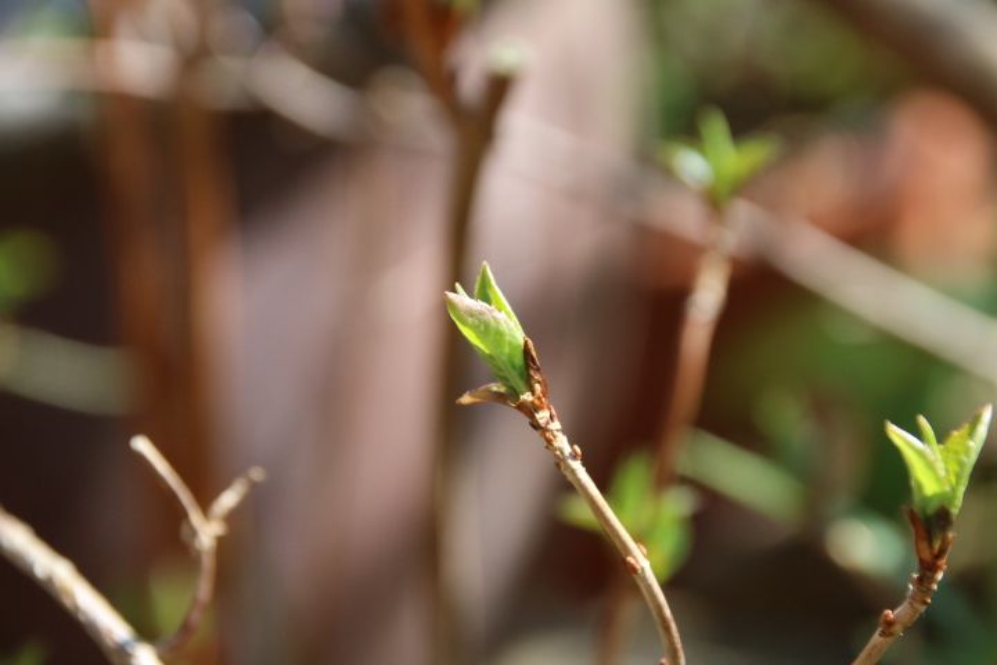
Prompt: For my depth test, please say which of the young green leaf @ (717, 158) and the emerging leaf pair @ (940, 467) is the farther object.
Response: young green leaf

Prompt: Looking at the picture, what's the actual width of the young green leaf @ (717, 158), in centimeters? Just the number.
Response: 2.2

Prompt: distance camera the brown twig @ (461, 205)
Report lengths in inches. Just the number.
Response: 15.1

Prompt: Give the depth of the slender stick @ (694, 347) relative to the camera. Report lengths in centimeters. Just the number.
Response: 39.3

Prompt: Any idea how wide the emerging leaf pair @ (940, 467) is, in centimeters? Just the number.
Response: 1.2

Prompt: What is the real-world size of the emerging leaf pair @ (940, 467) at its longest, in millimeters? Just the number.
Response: 19

